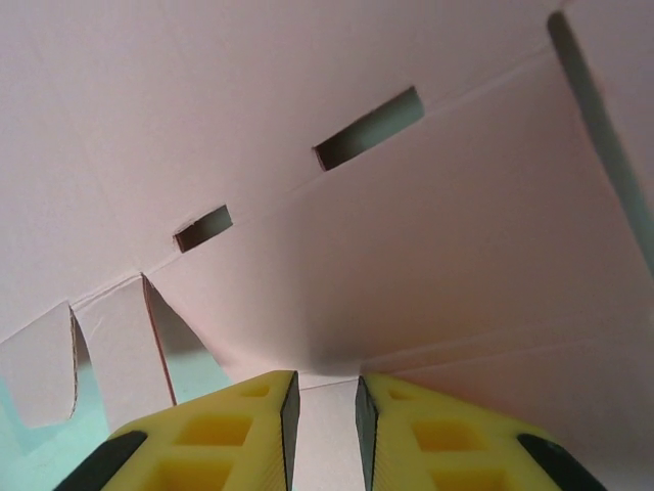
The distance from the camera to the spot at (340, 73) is 7 cm.
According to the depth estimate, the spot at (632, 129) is 6 cm from the camera.
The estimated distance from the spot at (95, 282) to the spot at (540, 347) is 12 cm.
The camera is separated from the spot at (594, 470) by 7 cm.
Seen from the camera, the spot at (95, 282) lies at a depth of 12 cm.
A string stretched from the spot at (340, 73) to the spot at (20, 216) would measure 13 cm.
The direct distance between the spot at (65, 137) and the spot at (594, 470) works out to 15 cm.
